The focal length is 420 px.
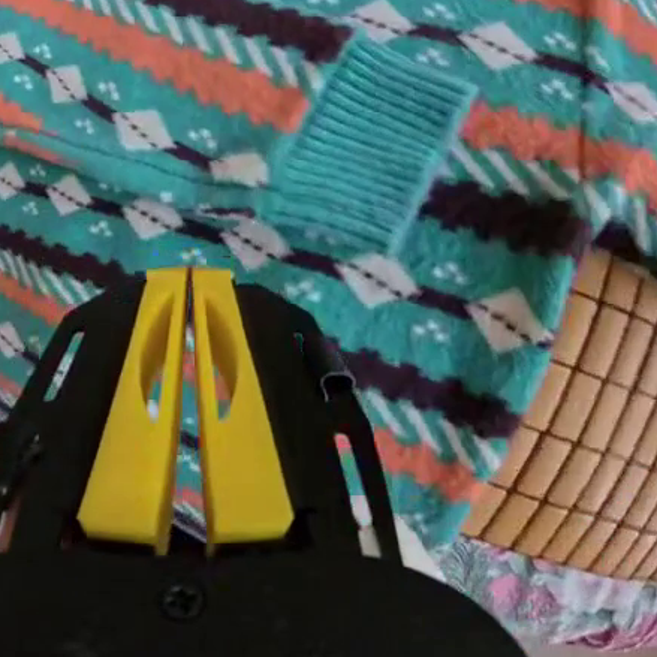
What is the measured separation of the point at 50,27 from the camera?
20.6cm

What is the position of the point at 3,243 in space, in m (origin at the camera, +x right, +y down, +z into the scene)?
(-0.251, -0.063, 0.253)

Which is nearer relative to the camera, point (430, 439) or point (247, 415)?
point (247, 415)

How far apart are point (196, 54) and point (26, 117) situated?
14.0 centimetres

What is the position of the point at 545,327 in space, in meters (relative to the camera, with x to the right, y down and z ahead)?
(0.110, 0.002, 0.204)

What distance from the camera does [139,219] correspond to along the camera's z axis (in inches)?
9.30

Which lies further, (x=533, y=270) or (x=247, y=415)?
(x=533, y=270)

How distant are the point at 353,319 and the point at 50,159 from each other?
0.746 ft

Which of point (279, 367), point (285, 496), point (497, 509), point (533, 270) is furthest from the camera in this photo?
point (497, 509)

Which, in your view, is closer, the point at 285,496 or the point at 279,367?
the point at 285,496

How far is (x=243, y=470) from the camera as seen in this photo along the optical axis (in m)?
0.070

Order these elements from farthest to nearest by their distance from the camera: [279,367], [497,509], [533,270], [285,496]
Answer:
[497,509] > [533,270] > [279,367] > [285,496]

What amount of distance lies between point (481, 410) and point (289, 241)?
0.444ft

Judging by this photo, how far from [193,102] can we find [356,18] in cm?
11.0

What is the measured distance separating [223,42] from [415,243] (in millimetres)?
156

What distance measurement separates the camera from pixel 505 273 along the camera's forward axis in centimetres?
20.9

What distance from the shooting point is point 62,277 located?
24.8cm

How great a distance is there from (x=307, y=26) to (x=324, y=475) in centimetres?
22.4

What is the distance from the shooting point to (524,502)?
250mm

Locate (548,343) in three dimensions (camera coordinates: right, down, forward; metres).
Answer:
(0.112, 0.010, 0.206)

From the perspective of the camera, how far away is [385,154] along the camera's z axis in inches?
8.11

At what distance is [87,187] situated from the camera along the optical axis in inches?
9.35

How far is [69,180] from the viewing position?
0.238 metres
